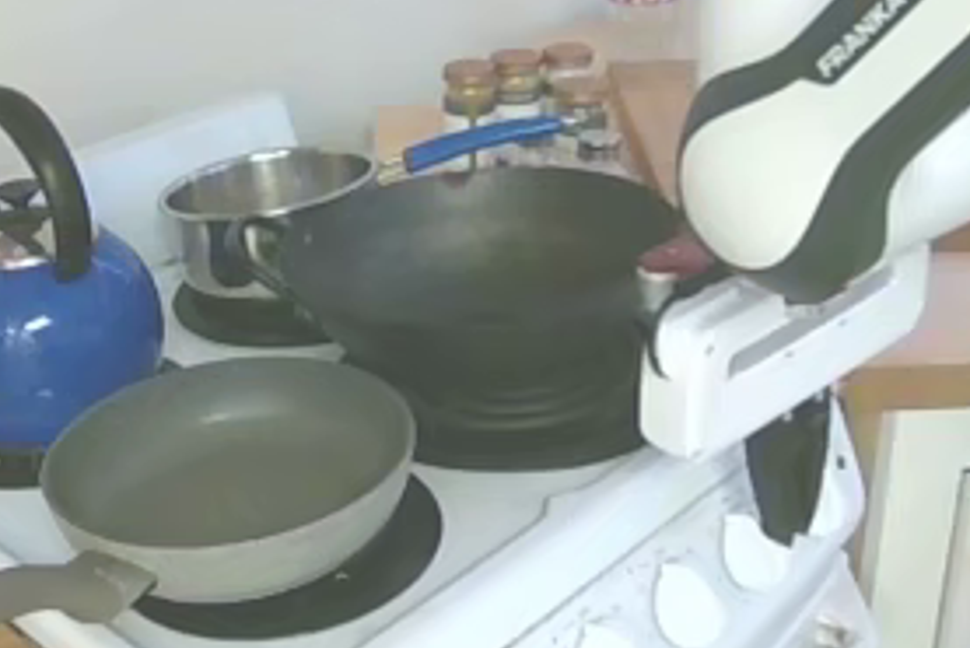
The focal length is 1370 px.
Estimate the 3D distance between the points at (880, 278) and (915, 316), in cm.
4.4
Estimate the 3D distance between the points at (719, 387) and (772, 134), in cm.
19.1
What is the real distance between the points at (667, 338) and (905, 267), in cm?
17.3
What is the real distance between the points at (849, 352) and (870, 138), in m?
0.273
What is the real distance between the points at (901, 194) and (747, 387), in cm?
19.1
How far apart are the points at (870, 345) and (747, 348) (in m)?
0.103
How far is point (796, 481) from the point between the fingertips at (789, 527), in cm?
4.2
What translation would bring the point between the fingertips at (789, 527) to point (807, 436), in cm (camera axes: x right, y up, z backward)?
-0.2, 5.7, 3.2
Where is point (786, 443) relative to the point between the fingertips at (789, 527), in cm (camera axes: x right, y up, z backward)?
-1.7, 5.5, 4.2
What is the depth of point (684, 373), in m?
0.672
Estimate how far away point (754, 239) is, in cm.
55.1
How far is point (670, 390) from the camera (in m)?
0.681
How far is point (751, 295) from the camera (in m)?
0.688
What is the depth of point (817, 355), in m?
0.725
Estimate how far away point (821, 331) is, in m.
0.722
